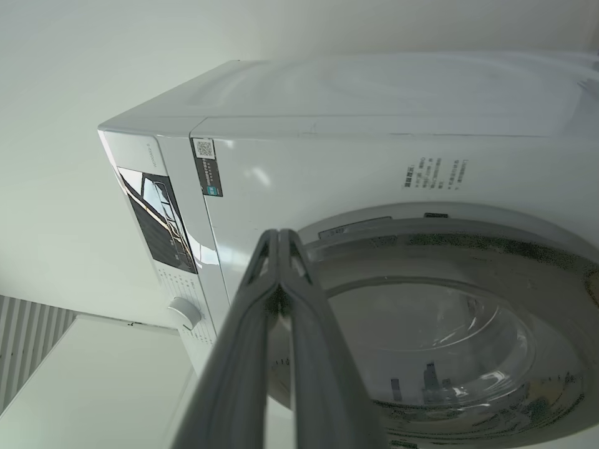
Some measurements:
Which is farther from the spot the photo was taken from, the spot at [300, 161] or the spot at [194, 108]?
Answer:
The spot at [194, 108].
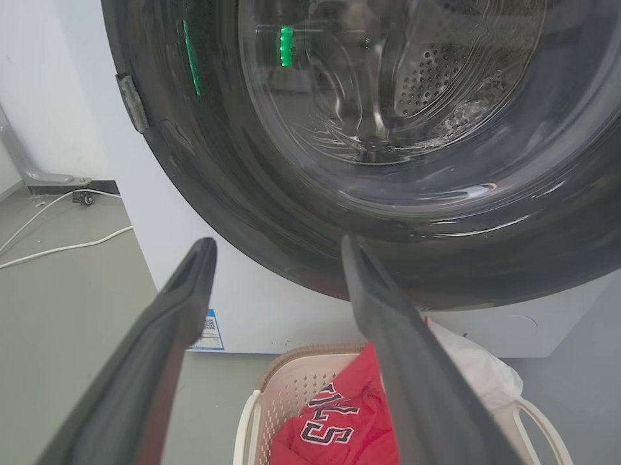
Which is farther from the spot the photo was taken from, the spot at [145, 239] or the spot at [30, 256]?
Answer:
The spot at [30, 256].
